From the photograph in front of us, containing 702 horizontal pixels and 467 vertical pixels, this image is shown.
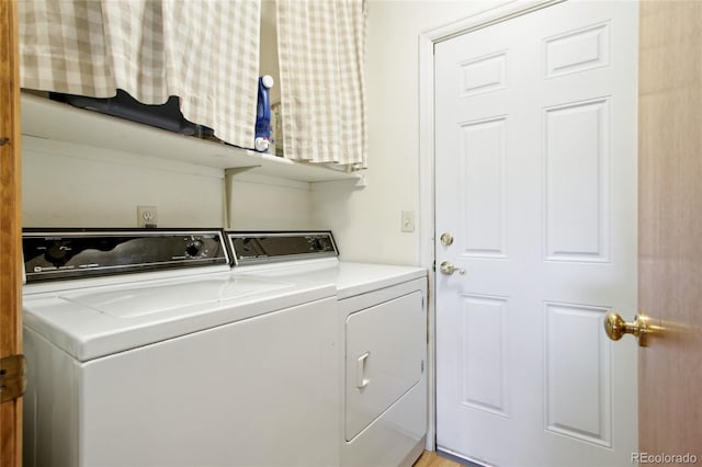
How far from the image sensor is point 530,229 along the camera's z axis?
1554 millimetres

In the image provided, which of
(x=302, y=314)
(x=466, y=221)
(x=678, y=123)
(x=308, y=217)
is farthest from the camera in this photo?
(x=308, y=217)

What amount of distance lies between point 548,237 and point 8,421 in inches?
69.5

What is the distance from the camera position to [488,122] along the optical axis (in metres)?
1.65

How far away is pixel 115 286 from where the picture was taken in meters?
1.07

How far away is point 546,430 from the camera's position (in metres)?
1.52

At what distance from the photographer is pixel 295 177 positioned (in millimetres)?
2021

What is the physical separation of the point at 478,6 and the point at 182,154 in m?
1.58

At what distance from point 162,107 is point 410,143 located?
1224 millimetres

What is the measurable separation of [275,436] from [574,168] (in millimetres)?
1555

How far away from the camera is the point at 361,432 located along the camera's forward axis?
1274 millimetres

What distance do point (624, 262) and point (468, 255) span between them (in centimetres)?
63

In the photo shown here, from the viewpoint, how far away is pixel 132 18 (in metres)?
0.93

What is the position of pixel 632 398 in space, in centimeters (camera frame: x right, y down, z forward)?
(115, 67, 135)

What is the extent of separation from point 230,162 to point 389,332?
3.50 ft

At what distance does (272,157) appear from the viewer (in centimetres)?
147

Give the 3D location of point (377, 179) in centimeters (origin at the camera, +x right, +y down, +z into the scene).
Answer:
(16, -33, 199)

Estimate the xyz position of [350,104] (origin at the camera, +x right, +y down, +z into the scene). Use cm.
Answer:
(0, -68, 176)

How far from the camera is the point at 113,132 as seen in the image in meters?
1.10

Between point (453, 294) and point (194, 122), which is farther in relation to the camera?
point (453, 294)

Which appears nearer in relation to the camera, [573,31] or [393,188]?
[573,31]

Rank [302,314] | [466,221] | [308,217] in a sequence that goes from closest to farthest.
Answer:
[302,314], [466,221], [308,217]
